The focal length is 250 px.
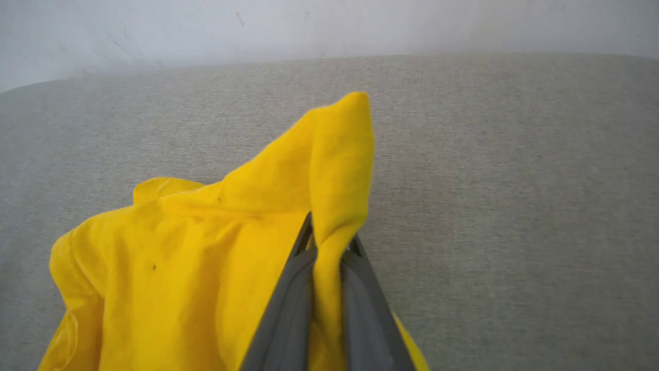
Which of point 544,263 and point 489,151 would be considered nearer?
point 544,263

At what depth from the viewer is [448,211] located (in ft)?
0.585

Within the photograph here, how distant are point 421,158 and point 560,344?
141mm

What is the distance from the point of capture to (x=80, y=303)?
6.09 inches

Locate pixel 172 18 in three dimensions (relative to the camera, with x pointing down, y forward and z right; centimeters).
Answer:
(-26.9, 40.3, -25.5)

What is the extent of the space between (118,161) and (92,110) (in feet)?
0.453

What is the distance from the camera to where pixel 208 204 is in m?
0.160

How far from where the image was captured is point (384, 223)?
179 millimetres

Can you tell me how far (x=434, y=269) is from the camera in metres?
0.161

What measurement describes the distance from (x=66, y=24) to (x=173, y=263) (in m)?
0.595

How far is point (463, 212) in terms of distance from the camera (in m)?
0.177

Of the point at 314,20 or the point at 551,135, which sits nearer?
the point at 551,135

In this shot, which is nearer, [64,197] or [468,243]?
[468,243]

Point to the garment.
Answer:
[334, 170]

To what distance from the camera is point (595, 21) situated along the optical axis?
304 millimetres

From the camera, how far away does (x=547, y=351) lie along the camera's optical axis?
134 millimetres

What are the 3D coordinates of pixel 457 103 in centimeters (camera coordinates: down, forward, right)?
(-7.3, 23.1, 11.9)

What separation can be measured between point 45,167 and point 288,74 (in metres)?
0.291
